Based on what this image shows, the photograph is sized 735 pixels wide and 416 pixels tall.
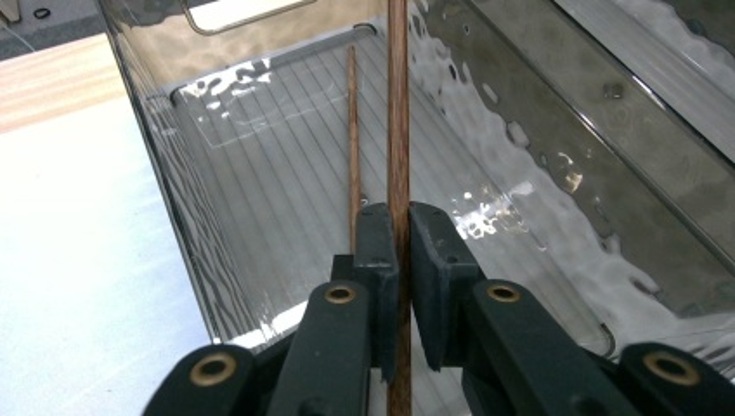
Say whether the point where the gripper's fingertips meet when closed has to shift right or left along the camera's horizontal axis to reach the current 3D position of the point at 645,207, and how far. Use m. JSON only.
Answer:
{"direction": "right", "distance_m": 0.091}

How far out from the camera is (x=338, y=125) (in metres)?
0.233

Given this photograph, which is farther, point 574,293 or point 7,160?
point 7,160

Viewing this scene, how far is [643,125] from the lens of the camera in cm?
15.9

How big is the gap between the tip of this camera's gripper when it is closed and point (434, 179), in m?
0.110

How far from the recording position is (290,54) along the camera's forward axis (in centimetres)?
25.9

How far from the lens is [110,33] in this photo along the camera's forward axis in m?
0.160

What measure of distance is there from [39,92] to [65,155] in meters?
0.079

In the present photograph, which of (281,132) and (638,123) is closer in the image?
(638,123)

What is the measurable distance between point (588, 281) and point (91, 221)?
256 mm

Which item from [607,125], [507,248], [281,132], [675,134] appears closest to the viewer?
[675,134]

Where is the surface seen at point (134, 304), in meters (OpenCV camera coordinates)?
(-0.113, 0.046, 0.181)

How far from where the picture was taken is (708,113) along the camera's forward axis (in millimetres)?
246

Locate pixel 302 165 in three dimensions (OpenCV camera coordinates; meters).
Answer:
(-0.038, -0.025, 0.219)

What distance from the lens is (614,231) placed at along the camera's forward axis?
15.2cm

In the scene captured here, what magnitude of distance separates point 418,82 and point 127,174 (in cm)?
18.4

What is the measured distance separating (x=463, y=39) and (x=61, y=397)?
0.812 feet

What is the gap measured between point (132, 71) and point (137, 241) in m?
0.086

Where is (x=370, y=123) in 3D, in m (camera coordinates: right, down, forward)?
(0.002, -0.052, 0.233)

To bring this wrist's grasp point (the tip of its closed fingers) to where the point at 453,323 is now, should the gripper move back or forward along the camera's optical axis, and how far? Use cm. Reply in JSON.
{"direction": "back", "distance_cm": 4.1}

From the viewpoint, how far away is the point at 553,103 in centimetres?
15.3

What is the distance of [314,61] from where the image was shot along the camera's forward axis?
0.840 ft

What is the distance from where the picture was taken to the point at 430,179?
217 mm

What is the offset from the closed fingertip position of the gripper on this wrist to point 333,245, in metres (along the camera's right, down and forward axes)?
(-0.027, 0.012, 0.084)

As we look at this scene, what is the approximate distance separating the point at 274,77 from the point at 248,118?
0.037m

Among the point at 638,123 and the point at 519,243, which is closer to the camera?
the point at 638,123

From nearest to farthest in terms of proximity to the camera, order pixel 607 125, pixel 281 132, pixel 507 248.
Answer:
1. pixel 607 125
2. pixel 507 248
3. pixel 281 132
